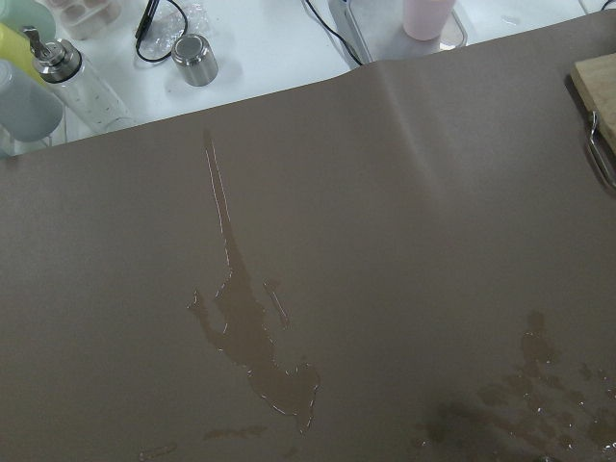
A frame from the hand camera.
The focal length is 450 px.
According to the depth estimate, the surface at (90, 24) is 28.4 inches from the camera.
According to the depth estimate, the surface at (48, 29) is 24.4 inches from the camera.
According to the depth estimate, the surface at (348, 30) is 26.3 inches from the camera.
